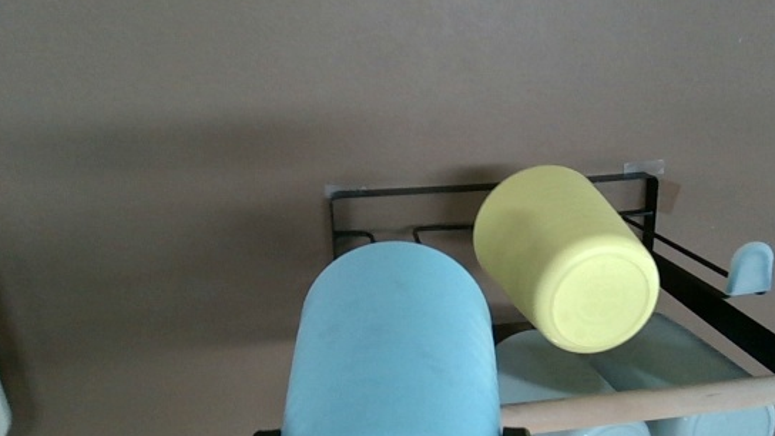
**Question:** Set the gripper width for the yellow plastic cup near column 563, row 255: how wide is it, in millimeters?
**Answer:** 62 millimeters

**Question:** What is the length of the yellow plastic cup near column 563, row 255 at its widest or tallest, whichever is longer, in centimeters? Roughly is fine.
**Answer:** 10 centimeters

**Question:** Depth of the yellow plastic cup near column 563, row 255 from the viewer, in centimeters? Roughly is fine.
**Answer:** 23 centimeters

